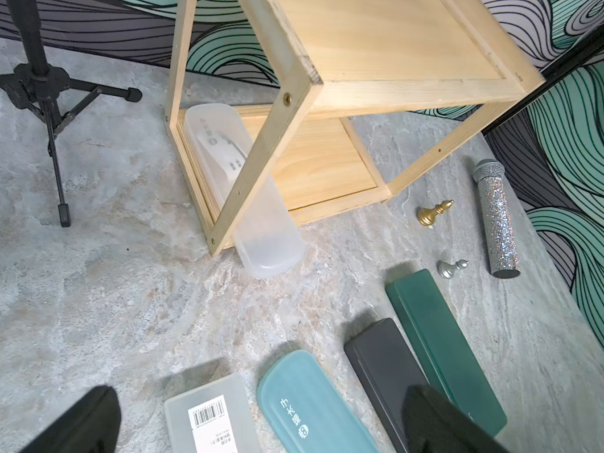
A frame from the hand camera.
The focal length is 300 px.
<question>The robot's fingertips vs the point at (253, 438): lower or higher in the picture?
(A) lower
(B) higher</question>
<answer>(B)</answer>
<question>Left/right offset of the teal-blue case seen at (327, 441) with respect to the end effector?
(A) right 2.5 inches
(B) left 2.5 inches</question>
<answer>(A)</answer>
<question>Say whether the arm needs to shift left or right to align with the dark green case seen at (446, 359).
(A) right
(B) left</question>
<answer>(A)</answer>
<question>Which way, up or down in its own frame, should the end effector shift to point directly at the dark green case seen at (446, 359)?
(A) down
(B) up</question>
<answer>(A)</answer>
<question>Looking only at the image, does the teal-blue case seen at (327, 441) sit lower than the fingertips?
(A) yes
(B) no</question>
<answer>(A)</answer>
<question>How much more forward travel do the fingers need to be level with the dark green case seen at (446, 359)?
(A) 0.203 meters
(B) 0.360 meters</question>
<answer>(A)</answer>
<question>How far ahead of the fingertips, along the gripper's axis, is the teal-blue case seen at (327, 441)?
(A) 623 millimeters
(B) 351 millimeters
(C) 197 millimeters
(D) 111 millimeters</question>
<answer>(D)</answer>
